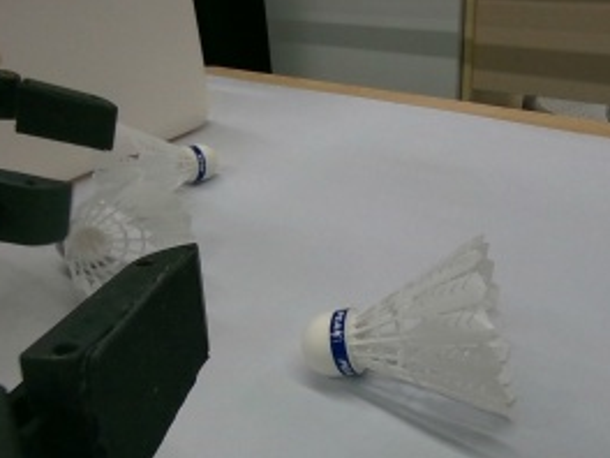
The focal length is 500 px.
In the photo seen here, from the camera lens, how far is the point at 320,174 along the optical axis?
369mm

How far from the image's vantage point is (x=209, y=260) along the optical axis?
288 millimetres

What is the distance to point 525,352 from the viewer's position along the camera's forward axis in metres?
0.197

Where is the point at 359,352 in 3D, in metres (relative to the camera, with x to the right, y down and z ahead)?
(0.020, 0.046, 0.183)

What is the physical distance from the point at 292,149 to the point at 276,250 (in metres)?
0.148

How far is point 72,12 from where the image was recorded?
1.175 ft

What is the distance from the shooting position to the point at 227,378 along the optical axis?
209 millimetres

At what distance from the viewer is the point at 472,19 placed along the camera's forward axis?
1.376 m

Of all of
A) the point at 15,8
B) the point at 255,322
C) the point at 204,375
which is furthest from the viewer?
the point at 15,8

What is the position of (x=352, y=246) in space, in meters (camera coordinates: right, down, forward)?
(0.027, 0.010, 0.282)

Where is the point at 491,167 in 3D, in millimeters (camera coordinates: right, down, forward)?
(134, -44, 348)

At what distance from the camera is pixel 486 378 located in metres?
0.151

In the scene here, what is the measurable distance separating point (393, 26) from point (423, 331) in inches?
59.62

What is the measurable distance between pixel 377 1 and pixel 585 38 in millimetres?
610

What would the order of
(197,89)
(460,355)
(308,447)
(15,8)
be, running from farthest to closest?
(197,89), (15,8), (308,447), (460,355)

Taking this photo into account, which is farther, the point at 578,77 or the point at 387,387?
the point at 578,77

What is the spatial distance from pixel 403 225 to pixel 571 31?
1250 millimetres

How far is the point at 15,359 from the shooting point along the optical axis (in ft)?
0.780

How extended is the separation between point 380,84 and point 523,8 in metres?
0.494

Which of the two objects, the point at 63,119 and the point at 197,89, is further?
the point at 197,89

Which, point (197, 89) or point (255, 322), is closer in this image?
point (255, 322)

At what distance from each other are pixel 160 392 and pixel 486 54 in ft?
5.027

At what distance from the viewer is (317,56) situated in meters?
1.716
